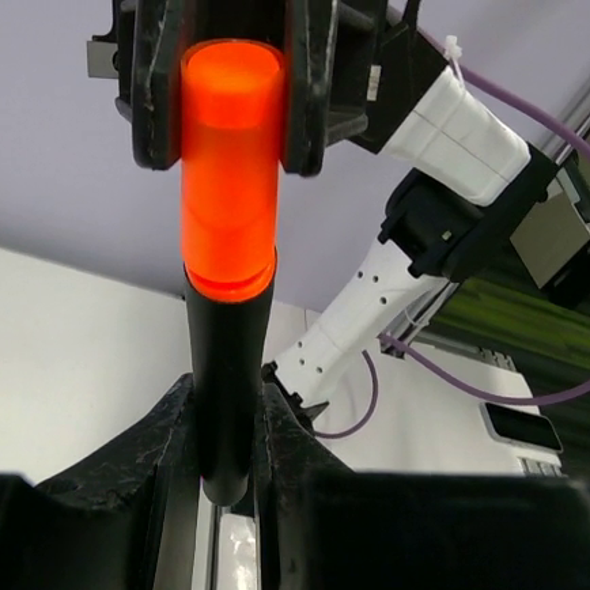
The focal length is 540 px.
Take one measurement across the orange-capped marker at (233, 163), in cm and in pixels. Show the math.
True size ≈ 4.3 cm
Endpoints: (233, 41), (233, 302)
Size in pixels = 302 - 41 = 261 px
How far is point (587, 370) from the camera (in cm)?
281.0
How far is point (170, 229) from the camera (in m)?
0.811
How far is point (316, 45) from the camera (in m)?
0.073
